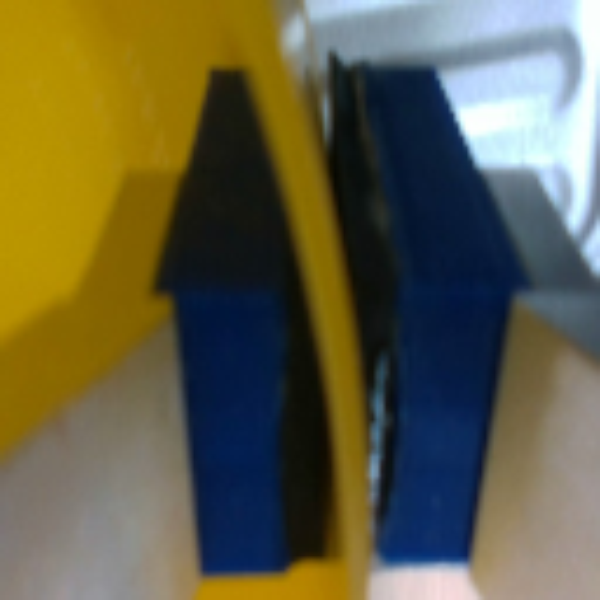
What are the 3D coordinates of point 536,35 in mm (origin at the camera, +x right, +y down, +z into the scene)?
(49, -41, 121)

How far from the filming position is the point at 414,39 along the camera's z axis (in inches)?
4.72

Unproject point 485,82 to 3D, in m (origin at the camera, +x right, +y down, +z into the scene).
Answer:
(0.039, -0.034, 0.123)

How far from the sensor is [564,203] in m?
0.133

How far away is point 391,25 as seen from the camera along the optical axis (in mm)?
119

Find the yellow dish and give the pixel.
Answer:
(96, 213)

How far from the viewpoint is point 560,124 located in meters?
0.127

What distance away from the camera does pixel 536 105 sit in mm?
126

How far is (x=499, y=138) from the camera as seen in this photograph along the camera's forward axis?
128 mm

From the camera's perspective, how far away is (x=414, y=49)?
0.121m

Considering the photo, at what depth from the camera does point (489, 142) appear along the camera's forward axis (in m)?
0.128
